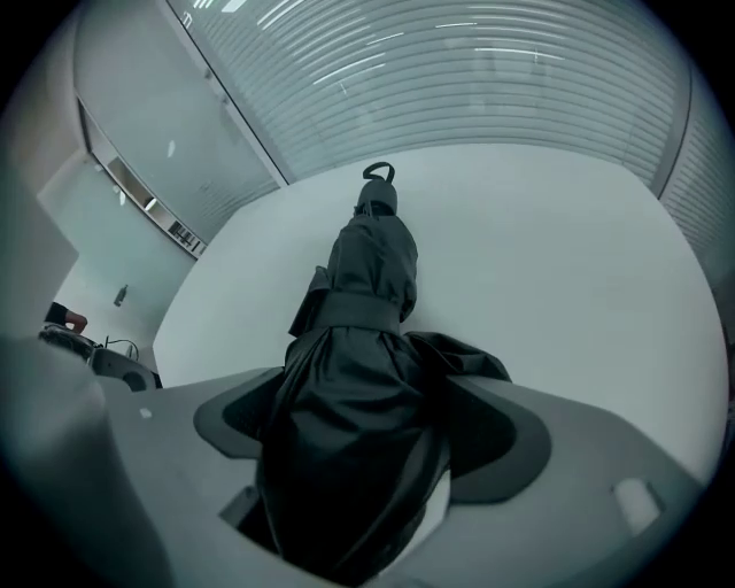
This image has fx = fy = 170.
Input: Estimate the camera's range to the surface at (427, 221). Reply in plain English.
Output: That's 200mm.
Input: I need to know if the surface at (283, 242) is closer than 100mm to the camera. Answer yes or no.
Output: No
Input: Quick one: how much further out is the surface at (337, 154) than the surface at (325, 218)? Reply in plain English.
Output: It's 123mm deeper.
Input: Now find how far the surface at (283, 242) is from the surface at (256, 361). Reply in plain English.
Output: Close to 200mm.
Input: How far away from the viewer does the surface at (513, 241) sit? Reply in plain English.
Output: Maybe 149mm.
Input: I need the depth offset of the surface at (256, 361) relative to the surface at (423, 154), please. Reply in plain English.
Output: Around -134mm, I think.
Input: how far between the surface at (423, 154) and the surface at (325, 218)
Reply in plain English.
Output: Just about 260mm.
